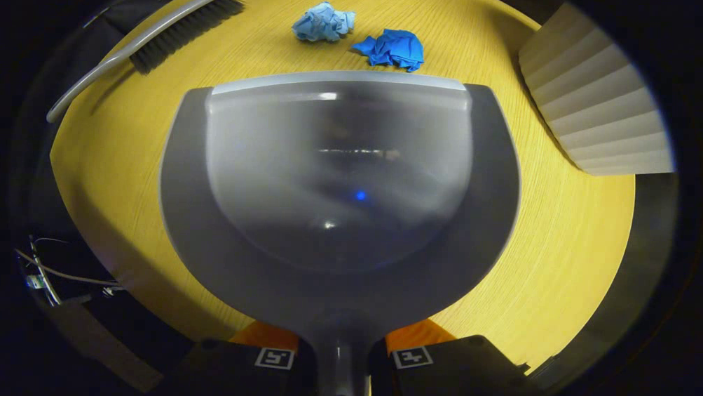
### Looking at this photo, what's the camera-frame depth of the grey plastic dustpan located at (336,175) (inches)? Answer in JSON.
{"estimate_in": 5.5}

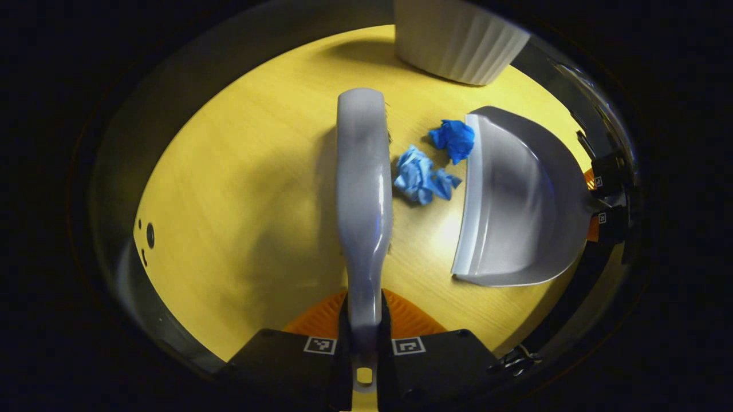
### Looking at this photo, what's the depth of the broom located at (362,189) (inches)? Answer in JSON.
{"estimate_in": 4.2}

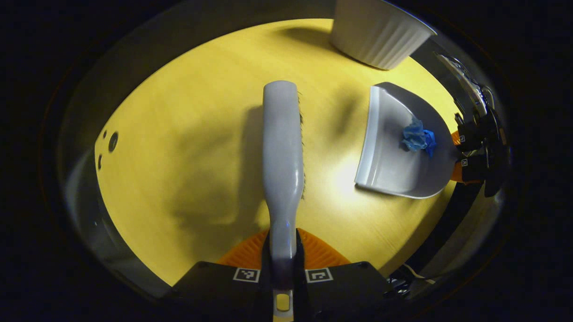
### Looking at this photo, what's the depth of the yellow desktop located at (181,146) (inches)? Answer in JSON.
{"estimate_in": 6.3}

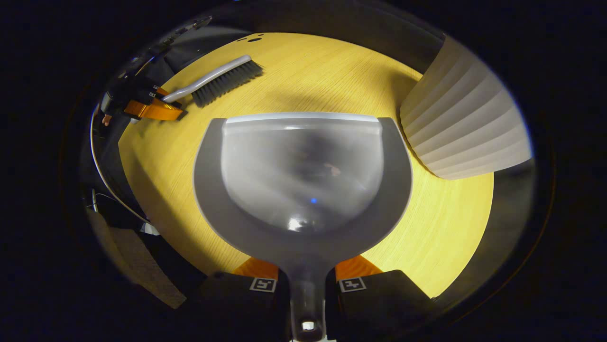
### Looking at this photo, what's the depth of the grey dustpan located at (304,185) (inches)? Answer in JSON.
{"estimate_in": 5.9}

